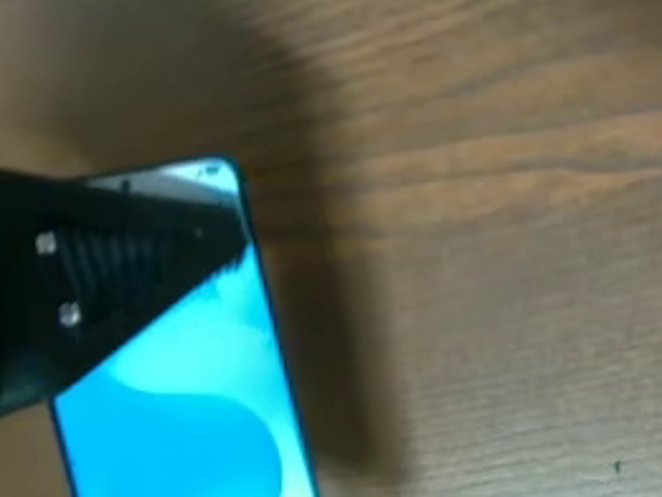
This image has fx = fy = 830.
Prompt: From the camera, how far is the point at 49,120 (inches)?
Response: Approx. 16.4 inches.

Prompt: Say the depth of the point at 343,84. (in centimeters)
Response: Approx. 34.8 centimeters.

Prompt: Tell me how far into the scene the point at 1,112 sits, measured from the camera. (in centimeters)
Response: Approx. 43.1 centimeters.

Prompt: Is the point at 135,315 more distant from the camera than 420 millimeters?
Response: Nope.

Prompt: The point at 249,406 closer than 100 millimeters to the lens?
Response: Nope.

